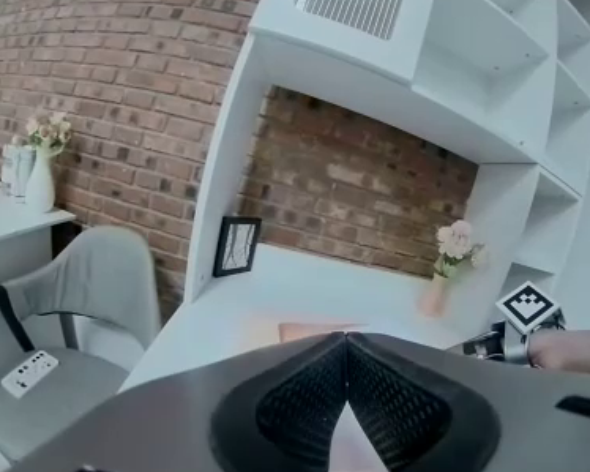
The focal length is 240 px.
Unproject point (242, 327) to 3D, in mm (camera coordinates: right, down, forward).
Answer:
(-102, 171, 445)

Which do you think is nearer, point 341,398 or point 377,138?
point 341,398

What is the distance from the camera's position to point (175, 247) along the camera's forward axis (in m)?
0.762

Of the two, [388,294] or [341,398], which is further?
[388,294]

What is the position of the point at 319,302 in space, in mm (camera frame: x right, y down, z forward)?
(59, 171, 606)

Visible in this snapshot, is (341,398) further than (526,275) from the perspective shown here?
No

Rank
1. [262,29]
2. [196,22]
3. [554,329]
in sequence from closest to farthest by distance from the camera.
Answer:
[554,329]
[262,29]
[196,22]

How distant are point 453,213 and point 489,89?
467 millimetres

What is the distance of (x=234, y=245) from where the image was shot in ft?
1.991

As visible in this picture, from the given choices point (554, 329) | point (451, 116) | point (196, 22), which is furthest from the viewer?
point (196, 22)

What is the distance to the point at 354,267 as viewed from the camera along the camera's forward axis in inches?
27.44

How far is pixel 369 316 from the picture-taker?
0.582 metres

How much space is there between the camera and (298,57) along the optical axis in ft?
1.250

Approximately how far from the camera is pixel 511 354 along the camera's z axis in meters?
0.196

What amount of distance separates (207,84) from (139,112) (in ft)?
0.777

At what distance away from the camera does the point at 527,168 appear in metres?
0.416

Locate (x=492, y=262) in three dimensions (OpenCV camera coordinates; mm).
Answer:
(523, 84, 503)

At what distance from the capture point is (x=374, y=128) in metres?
0.663

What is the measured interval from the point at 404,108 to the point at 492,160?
348 mm

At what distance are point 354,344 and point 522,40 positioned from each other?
80.8 cm

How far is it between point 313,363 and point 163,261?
82.1cm

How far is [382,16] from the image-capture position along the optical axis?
312 millimetres

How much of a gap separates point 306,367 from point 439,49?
87.2cm
